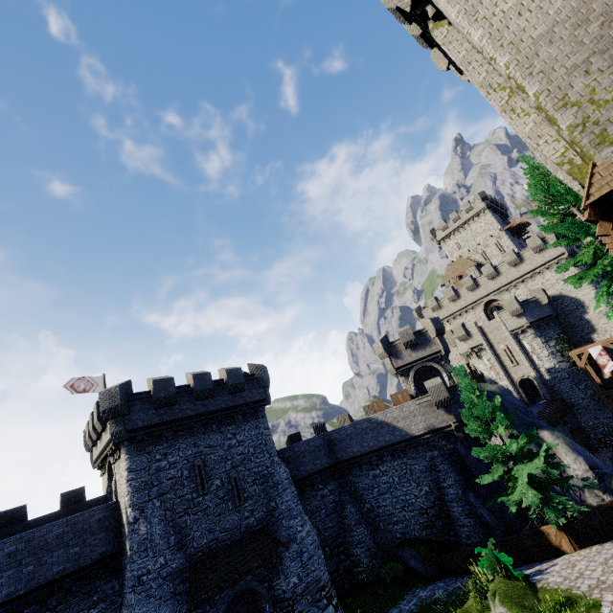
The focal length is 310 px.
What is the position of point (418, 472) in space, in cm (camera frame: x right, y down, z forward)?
(890, 1325, 2444)

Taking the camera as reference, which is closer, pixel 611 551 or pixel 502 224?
pixel 611 551

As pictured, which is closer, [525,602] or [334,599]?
[525,602]

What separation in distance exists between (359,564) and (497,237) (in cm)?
5173

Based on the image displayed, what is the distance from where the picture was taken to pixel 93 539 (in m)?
17.3

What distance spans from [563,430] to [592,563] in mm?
19439

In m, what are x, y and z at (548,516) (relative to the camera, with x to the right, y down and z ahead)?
(12.46, 10.83, 15.79)

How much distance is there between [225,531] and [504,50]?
26190 millimetres

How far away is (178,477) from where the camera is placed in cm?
1875

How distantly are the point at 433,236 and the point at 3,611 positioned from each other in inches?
2618

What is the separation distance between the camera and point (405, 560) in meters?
22.2

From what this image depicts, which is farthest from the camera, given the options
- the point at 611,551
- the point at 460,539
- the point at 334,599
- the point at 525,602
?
the point at 460,539

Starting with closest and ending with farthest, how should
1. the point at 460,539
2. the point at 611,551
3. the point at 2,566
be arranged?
the point at 611,551
the point at 2,566
the point at 460,539

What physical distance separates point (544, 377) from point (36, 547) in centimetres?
4512

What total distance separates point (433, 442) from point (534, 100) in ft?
76.2

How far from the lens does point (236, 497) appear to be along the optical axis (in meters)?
19.9

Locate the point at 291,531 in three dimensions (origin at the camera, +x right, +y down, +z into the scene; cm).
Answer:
(-98, 1485, 2027)

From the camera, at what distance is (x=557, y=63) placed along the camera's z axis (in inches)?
342

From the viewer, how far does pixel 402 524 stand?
943 inches

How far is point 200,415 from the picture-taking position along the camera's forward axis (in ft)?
68.6

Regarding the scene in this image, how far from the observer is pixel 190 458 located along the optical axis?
64.4 ft

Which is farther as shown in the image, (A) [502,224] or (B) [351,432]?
(A) [502,224]

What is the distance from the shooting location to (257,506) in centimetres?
2050
